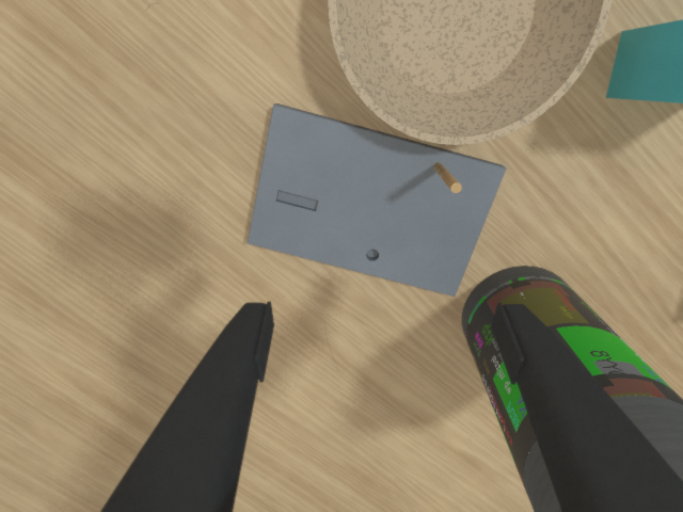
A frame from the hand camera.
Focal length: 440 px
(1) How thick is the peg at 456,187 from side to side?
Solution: 4 millimeters
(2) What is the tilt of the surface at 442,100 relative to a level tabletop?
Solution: 53°
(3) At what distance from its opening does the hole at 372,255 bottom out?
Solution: 5 millimeters
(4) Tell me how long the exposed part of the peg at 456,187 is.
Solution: 47 millimeters
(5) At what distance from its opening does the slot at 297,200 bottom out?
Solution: 4 millimeters
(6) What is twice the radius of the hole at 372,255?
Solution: 7 millimeters
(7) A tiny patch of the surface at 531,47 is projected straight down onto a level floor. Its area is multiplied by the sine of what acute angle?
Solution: 37°
